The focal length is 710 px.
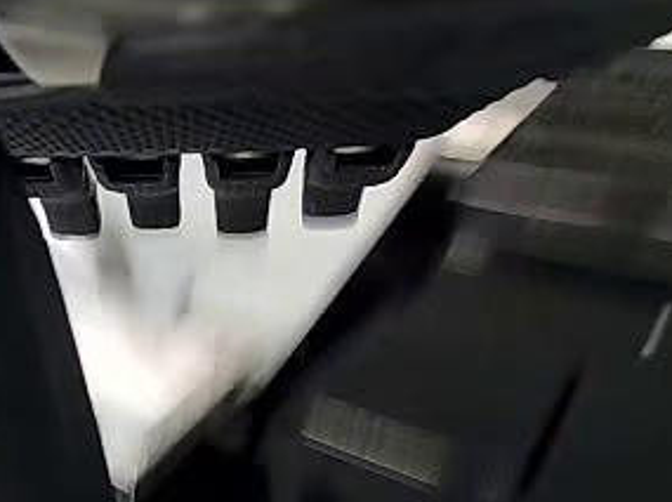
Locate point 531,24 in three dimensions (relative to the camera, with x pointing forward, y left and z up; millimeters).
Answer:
(57, -13, 16)

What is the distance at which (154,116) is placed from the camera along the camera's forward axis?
0.071 meters

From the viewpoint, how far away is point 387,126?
76mm

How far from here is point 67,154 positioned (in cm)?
8.3

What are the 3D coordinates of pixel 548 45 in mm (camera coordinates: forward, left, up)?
(60, -15, 15)

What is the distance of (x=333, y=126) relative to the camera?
0.248ft

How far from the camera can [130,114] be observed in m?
0.071

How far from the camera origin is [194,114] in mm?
71

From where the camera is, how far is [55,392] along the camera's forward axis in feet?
0.191

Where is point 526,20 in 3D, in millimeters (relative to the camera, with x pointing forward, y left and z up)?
(56, -13, 16)

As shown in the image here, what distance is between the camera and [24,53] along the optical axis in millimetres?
57

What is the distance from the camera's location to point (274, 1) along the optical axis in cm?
5.3
